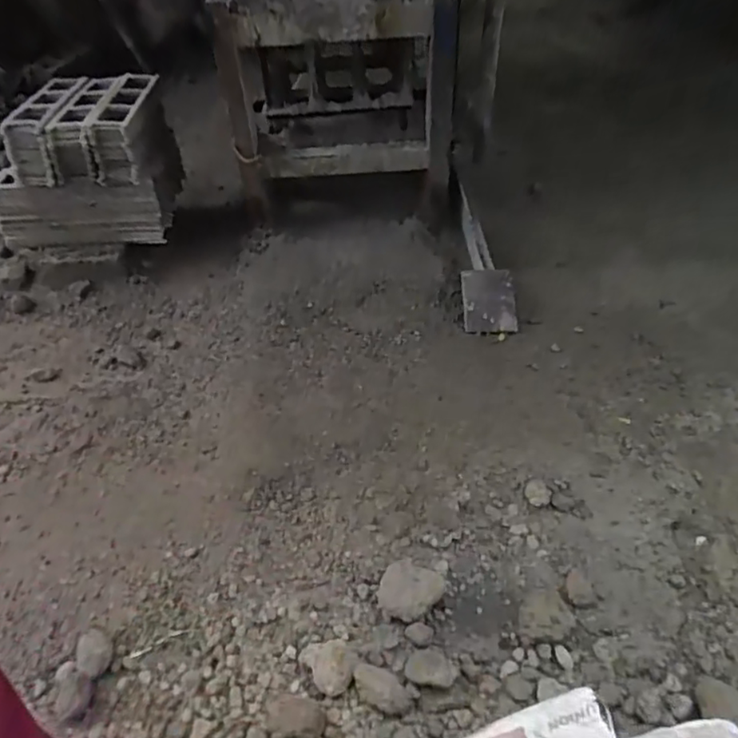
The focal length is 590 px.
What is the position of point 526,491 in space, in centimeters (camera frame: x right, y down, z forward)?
(27.6, 21.5, 104.2)

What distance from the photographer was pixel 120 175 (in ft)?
4.736

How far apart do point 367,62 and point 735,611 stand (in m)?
1.668

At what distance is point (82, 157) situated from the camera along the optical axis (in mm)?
1418

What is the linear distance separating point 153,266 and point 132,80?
503 mm

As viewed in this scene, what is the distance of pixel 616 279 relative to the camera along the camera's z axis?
1.567 m

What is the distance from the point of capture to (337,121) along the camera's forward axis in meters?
1.800

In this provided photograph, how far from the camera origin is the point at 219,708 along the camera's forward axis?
0.836 meters

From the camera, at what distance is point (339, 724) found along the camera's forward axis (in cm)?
79.9

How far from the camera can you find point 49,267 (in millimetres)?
1560

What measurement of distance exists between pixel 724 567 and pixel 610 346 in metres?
0.523

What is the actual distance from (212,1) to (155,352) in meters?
0.778

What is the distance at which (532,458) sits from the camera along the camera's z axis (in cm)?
109.2

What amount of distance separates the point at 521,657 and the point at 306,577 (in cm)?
34.6

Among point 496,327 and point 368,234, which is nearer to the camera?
point 496,327

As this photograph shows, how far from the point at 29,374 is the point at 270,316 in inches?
21.97

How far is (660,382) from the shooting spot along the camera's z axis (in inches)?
48.07

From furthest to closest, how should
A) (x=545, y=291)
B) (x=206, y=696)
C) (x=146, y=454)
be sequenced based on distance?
(x=545, y=291) > (x=146, y=454) > (x=206, y=696)

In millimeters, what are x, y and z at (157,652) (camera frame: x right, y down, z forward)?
(-320, 429, 901)

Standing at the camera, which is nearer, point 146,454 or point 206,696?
point 206,696

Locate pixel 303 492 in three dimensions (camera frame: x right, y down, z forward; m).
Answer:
(-0.118, 0.223, 1.076)

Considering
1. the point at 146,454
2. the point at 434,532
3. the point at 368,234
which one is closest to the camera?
the point at 434,532
